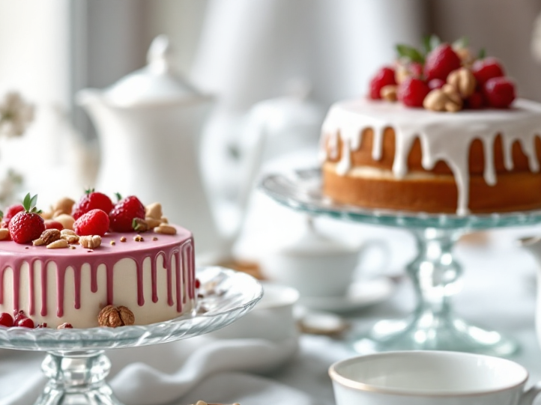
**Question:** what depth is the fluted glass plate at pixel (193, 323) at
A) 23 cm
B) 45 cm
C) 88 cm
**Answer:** C

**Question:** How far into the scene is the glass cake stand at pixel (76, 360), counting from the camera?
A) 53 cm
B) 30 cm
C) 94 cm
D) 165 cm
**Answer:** C

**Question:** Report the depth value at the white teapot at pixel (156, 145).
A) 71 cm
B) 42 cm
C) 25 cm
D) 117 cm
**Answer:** D

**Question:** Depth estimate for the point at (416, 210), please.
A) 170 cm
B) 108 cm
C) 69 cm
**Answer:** B

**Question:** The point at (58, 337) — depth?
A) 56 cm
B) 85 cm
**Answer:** B

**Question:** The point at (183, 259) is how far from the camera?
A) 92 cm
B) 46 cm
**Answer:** A

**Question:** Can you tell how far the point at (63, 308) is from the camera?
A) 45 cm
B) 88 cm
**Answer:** B

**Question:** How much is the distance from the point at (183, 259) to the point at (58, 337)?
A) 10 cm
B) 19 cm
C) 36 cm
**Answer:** A

